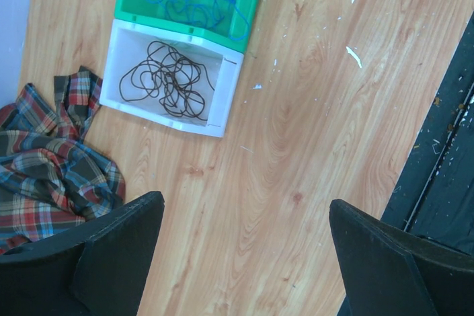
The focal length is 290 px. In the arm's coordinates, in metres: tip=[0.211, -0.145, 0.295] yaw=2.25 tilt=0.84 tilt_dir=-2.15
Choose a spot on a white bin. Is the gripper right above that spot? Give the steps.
White bin: at (133, 36)
Where the gripper would land: (311, 162)
Gap right in the image ≈ -0.251 m
Gap up in the image ≈ 0.177 m
Image right, in the arm's axes = (cos(yaw), sin(yaw)) = (cos(2.25), sin(2.25)) = (-0.628, 0.778)
Image up, in the arm's axes = (-sin(yaw), cos(yaw)) = (-0.778, -0.628)
Move = gap right × image right + gap up × image up = -0.251 × (-0.628, 0.778) + 0.177 × (-0.778, -0.628) = (0.020, -0.306) m
New position = tip + move = (0.211, -0.145) + (0.020, -0.306) = (0.231, -0.451) m
Length of the move = √(0.020² + (-0.306)²) = 0.307 m
Lined up (within 0.02 m)? 0.307 ≥ 0.02, so no
